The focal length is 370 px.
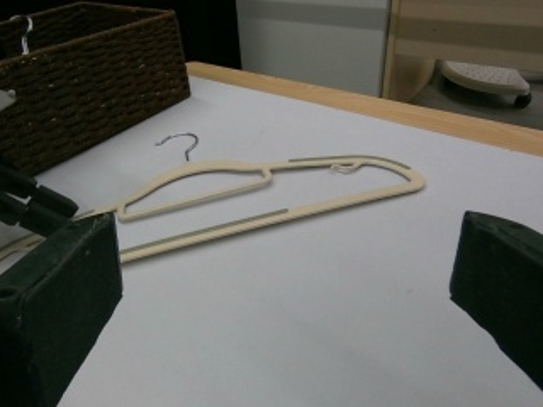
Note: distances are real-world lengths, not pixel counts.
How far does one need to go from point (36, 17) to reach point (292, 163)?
50.6cm

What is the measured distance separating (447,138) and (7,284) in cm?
42.9

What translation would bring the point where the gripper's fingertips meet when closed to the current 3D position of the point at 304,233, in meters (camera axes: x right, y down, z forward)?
(0.024, 0.018, 0.199)

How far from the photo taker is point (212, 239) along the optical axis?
1.028 ft

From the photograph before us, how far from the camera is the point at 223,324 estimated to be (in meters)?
0.249

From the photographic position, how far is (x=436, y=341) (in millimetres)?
230

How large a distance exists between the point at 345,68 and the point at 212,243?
1.421 m

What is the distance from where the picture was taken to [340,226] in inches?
12.40

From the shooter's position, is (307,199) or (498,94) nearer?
(307,199)

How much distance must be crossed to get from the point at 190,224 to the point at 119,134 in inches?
8.88

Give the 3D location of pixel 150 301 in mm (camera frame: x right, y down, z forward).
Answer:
(-90, 72, 267)

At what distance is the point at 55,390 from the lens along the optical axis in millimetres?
64

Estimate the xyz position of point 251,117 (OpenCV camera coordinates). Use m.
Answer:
(-0.026, -0.112, 0.482)

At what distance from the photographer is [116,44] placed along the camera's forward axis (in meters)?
0.435

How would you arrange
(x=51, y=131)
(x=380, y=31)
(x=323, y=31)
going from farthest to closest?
1. (x=323, y=31)
2. (x=380, y=31)
3. (x=51, y=131)

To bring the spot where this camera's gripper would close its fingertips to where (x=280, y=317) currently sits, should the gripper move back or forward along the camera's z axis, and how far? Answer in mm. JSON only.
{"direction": "forward", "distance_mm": 137}

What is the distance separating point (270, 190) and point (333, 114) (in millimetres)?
169

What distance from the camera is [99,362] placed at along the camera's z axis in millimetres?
232

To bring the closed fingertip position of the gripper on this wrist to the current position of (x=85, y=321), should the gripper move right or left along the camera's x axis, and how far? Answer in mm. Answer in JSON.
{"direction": "left", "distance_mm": 41}

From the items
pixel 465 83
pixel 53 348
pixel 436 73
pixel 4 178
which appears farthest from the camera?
pixel 436 73

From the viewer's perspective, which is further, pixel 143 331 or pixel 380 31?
pixel 380 31

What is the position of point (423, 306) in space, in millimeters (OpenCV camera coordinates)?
(101, 68, 250)

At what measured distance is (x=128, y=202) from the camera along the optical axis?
35.9cm

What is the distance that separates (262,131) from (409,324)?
11.32 inches

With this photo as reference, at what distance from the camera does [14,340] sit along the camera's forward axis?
57mm

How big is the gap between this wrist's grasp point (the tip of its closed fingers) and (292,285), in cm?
16.7

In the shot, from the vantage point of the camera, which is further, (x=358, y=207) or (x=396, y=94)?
(x=396, y=94)
